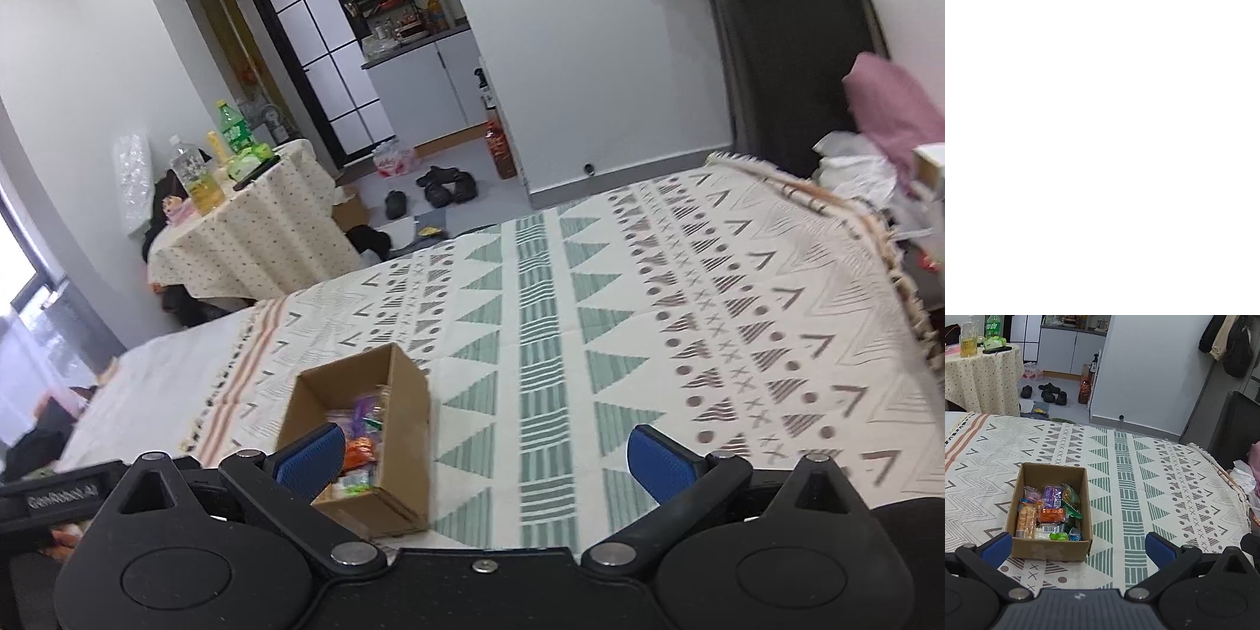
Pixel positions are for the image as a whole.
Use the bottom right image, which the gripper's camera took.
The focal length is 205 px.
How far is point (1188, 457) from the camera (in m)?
0.760
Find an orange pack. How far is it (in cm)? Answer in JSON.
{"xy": [1052, 515], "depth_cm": 41.3}
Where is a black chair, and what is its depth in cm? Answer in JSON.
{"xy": [1240, 428], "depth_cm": 70.1}
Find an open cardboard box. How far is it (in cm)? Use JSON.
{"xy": [1051, 550], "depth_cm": 34.8}
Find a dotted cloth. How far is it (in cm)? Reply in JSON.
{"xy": [971, 376], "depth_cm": 72.1}
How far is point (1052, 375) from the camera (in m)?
2.503
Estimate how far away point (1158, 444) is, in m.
0.802
